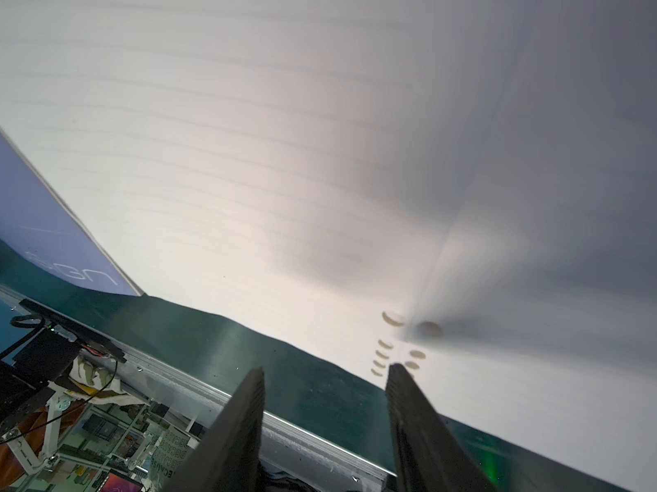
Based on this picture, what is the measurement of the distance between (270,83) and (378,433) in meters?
0.09

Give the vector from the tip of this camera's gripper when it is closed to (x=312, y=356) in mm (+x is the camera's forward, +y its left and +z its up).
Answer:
(70, 7, -14)

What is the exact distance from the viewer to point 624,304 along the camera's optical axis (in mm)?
67

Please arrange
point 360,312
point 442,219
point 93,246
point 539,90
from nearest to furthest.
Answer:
point 539,90
point 442,219
point 360,312
point 93,246

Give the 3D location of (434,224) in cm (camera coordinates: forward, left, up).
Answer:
(6.9, -2.6, 0.5)

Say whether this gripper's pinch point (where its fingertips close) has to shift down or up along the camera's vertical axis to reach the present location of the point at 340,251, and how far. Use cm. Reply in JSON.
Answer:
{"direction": "up", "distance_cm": 4.6}

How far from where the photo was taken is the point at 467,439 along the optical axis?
0.15 metres

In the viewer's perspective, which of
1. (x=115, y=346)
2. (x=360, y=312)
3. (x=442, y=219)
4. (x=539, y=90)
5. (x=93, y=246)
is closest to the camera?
(x=539, y=90)

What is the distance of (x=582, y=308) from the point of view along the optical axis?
7.2 cm

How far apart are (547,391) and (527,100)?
97mm

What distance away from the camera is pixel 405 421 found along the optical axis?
0.233 ft

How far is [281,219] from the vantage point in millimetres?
84

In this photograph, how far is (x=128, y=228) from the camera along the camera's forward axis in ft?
0.39

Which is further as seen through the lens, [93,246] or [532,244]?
[93,246]

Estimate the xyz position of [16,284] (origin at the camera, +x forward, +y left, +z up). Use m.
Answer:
(0.394, 0.463, -0.053)

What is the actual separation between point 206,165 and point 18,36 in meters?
0.06

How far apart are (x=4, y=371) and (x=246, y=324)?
18.65 inches

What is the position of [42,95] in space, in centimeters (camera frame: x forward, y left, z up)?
(8.0, 8.8, 4.3)

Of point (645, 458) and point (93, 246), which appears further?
point (93, 246)

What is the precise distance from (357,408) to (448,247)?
158mm

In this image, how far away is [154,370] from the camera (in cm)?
39.5

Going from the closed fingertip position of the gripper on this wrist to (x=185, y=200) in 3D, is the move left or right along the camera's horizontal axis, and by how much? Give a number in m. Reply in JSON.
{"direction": "left", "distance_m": 0.046}

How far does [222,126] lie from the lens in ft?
0.22

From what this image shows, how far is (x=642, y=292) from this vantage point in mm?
65

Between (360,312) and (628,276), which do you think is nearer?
(628,276)

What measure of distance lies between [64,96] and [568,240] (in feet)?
0.45

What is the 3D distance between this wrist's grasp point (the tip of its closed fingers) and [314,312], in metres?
0.03
